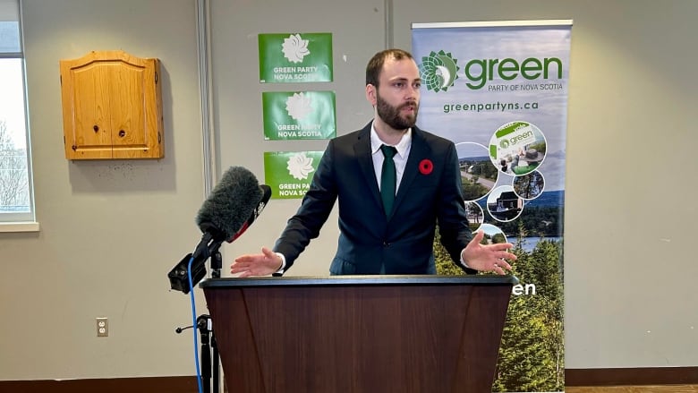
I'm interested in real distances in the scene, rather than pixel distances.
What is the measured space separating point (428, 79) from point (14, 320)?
3.09 meters

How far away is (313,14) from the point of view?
304 centimetres

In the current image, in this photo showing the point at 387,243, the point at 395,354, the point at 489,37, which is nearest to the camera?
the point at 395,354

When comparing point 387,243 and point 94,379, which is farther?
point 94,379

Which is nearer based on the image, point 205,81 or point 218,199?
point 218,199

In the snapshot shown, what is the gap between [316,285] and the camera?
99 cm

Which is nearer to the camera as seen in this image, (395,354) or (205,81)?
(395,354)

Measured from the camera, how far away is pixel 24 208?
3234 millimetres

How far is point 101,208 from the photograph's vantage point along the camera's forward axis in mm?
3148

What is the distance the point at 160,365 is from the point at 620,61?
3.59 meters

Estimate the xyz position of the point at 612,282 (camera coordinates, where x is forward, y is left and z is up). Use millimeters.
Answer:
(3213, -1739, -567)

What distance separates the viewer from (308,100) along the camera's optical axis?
10.0 ft

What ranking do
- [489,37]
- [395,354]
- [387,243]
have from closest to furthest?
[395,354], [387,243], [489,37]

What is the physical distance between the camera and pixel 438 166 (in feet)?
5.64

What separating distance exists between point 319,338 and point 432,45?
7.54 ft

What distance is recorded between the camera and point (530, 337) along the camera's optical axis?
9.75 ft

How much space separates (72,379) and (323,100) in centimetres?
246

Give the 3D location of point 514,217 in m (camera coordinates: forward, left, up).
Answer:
(2.97, -1.01, -0.13)

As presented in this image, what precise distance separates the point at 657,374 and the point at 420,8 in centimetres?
287

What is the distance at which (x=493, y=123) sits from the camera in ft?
9.66

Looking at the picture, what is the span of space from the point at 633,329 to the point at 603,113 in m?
1.45

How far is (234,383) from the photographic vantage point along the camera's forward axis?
1.02 meters

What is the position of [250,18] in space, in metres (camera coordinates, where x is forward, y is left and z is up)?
(3.04, 0.62, 1.11)
